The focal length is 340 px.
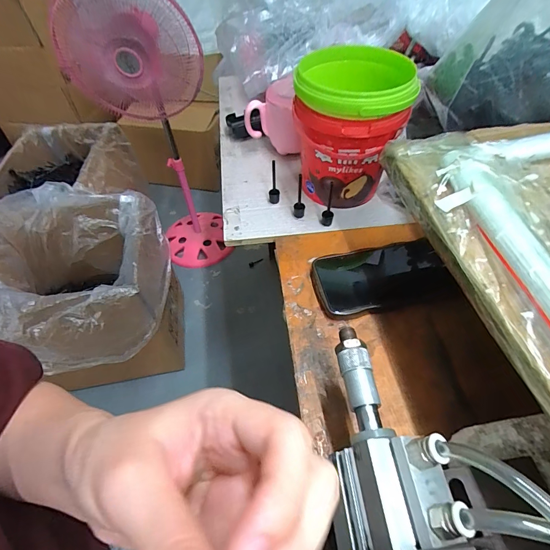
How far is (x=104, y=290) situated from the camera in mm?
706

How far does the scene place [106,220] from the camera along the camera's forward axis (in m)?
0.884

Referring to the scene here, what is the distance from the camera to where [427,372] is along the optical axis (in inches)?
12.44

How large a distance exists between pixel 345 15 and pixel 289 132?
0.885ft

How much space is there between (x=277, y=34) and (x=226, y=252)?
86.2cm

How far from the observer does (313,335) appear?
1.124 ft

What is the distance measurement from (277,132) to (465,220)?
1.153ft

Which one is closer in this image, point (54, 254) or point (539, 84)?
point (539, 84)

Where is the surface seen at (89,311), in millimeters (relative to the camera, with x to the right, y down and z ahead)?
(-377, 75, 692)

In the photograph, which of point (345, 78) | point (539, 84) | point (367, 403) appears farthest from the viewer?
point (345, 78)

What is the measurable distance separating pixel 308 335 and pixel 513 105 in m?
0.296

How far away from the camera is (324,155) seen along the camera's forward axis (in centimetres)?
39.9

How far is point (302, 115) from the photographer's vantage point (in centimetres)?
37.7

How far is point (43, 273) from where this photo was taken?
1.009 m

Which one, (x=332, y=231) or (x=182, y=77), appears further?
(x=182, y=77)

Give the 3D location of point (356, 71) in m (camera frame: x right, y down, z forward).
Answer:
(0.095, -0.238, 0.397)

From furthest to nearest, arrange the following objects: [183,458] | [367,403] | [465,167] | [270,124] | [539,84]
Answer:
[270,124], [539,84], [465,167], [367,403], [183,458]

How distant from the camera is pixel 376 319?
0.349m

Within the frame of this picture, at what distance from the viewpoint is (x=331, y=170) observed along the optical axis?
412mm

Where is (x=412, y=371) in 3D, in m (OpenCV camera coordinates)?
(0.129, 0.090, 0.317)

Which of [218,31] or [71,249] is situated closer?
[218,31]

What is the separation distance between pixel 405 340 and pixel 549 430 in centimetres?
12.8

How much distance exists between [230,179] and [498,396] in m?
0.418
